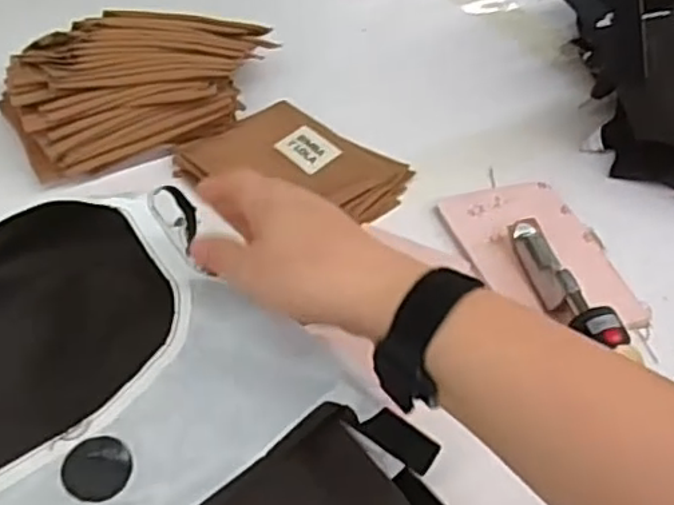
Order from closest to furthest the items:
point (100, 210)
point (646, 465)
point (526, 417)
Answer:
point (646, 465) → point (526, 417) → point (100, 210)

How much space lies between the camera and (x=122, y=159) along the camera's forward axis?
0.71 m

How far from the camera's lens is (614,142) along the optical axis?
0.75m

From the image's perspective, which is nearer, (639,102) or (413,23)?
(639,102)

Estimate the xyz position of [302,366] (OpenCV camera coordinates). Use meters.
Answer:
(-0.020, 0.066, 0.441)

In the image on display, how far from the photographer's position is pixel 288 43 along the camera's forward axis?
94.5 centimetres

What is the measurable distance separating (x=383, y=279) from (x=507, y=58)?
65.0 cm

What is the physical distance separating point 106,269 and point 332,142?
29.9 cm

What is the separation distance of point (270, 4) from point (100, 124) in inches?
15.93

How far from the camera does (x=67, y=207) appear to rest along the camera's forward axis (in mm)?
488

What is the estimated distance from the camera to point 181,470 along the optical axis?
44.0cm

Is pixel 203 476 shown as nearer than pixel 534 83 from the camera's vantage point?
Yes

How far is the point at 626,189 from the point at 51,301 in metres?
0.53

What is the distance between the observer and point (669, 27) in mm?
670

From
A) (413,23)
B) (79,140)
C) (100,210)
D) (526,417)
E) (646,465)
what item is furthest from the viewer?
(413,23)

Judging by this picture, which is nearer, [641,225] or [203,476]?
[203,476]

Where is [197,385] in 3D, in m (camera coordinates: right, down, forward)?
(-0.083, 0.079, 0.453)

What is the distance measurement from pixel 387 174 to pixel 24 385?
1.171ft

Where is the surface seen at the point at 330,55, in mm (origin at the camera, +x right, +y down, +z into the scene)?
(-8, -246, 939)

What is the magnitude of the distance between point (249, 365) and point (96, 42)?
36.9cm

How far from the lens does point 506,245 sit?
0.65 metres

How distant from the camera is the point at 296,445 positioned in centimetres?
44.5

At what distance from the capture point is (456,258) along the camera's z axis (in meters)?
0.65
